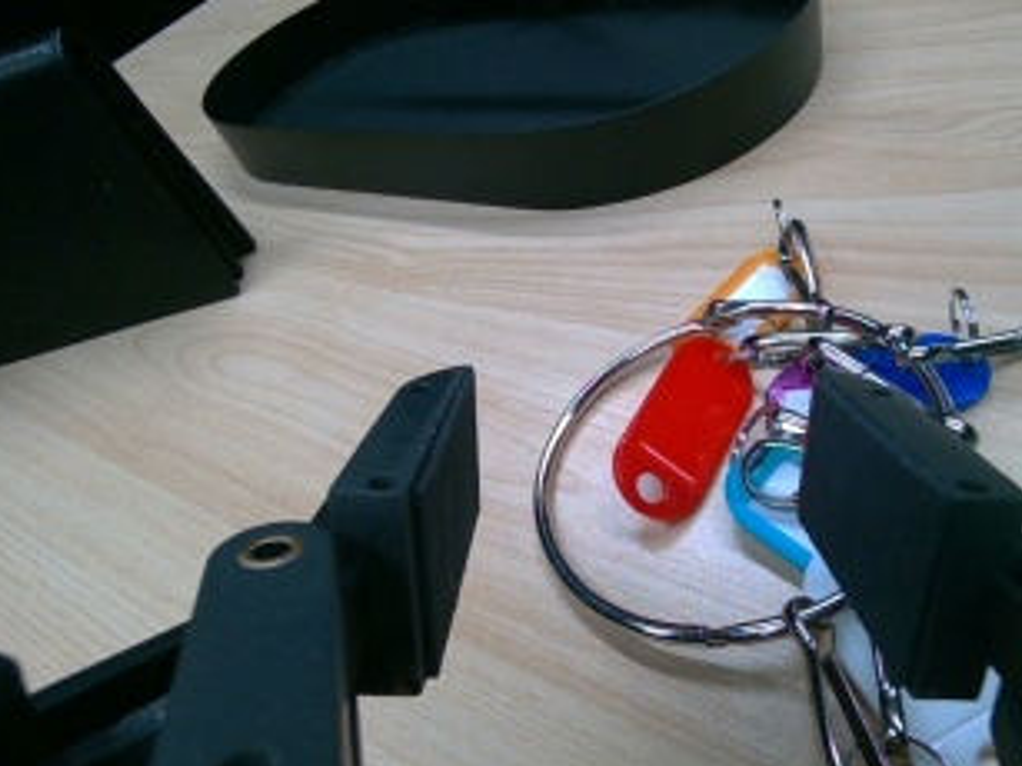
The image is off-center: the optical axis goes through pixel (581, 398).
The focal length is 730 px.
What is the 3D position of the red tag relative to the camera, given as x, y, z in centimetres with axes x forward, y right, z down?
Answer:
(15.5, 2.0, 1.0)
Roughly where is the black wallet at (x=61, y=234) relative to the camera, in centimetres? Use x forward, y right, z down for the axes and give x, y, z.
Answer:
(25.3, -18.3, -5.8)
